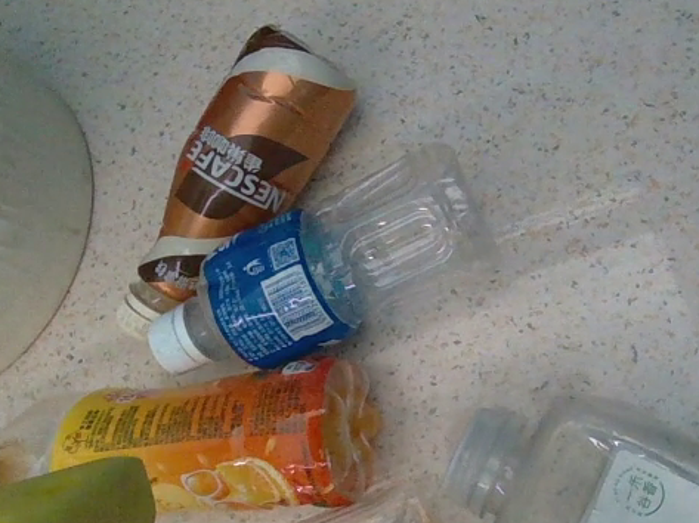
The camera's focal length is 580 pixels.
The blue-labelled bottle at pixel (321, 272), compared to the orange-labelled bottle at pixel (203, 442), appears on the right side in the image.
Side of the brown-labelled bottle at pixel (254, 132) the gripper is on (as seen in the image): right
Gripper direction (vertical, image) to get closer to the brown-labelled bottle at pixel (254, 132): up.
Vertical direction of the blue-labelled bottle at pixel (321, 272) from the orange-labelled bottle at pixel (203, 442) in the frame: up
